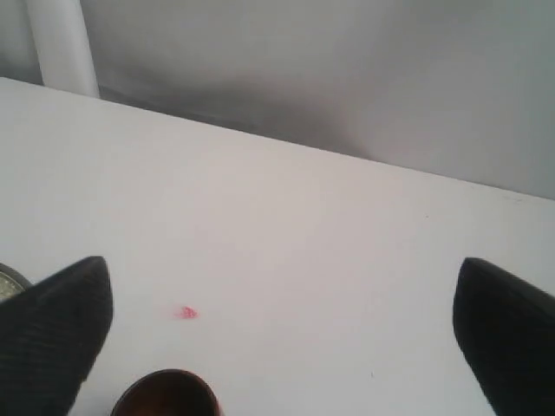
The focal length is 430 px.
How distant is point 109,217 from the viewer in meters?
0.484

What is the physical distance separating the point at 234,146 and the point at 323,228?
18.6cm

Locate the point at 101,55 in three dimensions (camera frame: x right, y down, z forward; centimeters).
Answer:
(-27.1, -21.1, 67.0)

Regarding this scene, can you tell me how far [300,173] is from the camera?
566 mm

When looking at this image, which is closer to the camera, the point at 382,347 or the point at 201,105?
the point at 382,347

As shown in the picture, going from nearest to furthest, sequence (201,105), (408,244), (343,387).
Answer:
1. (343,387)
2. (408,244)
3. (201,105)

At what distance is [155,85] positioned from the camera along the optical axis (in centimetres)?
67.9

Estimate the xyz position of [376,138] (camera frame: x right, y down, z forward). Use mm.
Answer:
(142, -74, 606)

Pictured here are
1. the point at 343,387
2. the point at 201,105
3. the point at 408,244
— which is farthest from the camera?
the point at 201,105

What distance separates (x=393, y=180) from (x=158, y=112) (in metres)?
0.398

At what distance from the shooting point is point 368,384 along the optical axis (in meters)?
0.368

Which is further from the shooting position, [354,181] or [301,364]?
[354,181]

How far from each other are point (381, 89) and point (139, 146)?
33.2 cm

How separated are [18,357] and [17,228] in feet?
1.493

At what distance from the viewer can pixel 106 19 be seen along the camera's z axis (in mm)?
623

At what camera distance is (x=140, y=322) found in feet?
1.287

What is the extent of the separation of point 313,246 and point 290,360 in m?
0.135

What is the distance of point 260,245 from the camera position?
18.48 inches

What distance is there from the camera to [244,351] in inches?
14.97

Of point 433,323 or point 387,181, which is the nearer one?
point 433,323

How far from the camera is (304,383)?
36.4 cm

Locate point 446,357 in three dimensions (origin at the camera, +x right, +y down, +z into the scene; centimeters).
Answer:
(15.4, 15.1, 39.1)

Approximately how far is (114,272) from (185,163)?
182 millimetres
